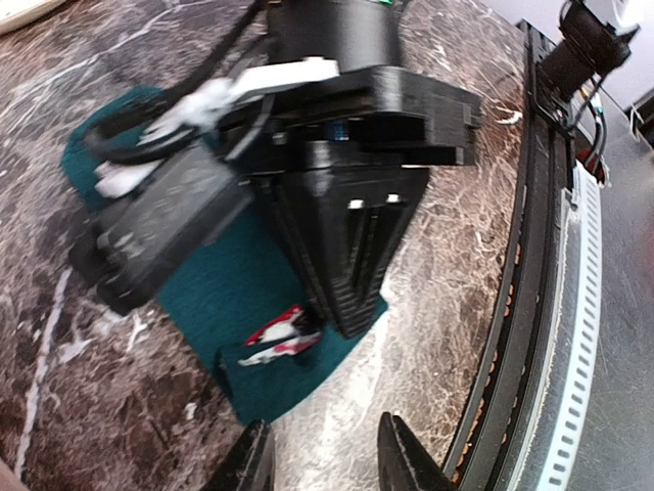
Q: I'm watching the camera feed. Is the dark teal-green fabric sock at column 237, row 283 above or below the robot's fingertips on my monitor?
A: The dark teal-green fabric sock at column 237, row 283 appears above the robot's fingertips in the photo.
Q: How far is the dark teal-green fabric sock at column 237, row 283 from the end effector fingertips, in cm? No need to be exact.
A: About 9 centimetres from the dark teal-green fabric sock at column 237, row 283.
